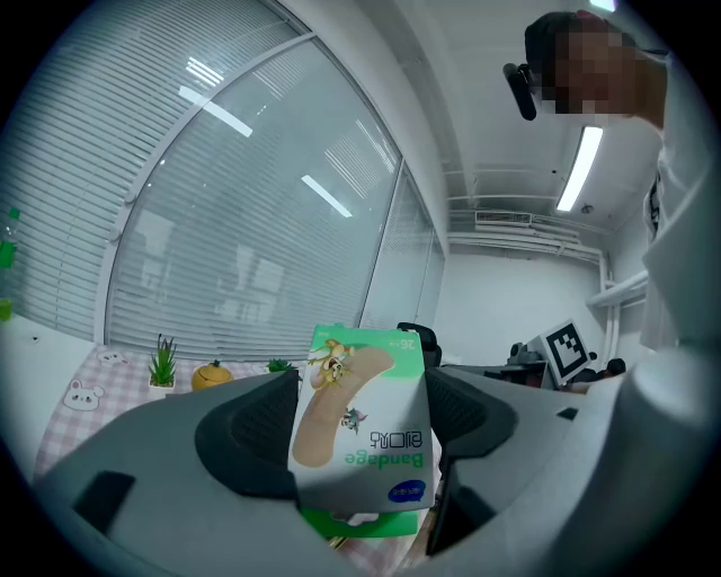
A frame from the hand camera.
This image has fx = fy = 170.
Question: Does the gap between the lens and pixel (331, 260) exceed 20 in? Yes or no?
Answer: yes

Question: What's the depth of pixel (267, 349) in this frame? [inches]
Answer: 22.8 in from the camera.

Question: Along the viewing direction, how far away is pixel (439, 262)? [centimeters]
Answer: Somewhere near 255.7 cm.

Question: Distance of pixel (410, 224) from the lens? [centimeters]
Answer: I'd say 146.9 cm.

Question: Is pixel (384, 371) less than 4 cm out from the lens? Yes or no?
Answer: no

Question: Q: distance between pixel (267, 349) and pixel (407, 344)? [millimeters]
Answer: Around 652 mm.

